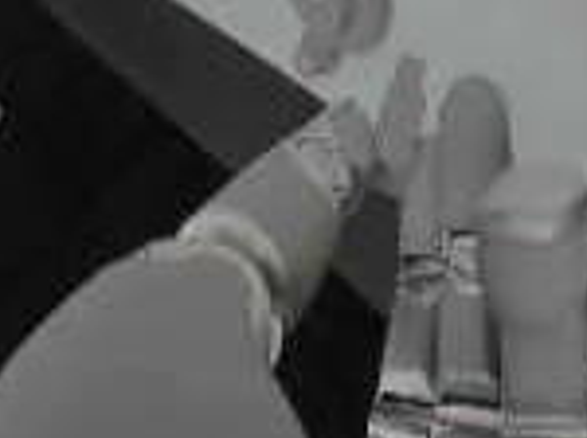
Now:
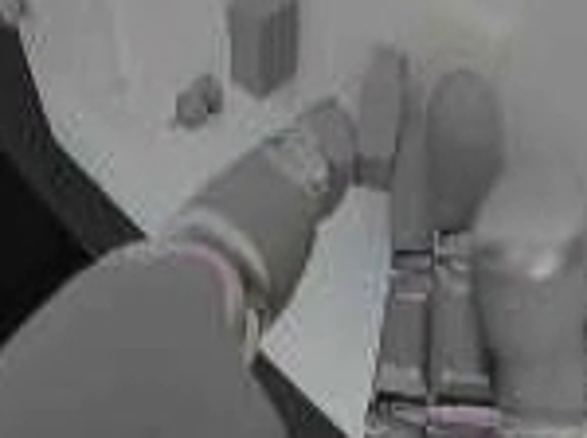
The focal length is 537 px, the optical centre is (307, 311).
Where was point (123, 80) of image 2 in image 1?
out of view
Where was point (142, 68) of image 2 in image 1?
out of view
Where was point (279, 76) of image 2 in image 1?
out of view
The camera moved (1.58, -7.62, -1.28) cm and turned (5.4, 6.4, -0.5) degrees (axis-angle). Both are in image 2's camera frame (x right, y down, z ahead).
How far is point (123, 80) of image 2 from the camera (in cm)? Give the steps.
Match in image 1: out of view, so can't triangulate
Depth by eye ≈ 23.9 cm
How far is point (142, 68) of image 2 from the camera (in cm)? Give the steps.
Match in image 1: out of view, so can't triangulate
Depth by eye ≈ 21.8 cm
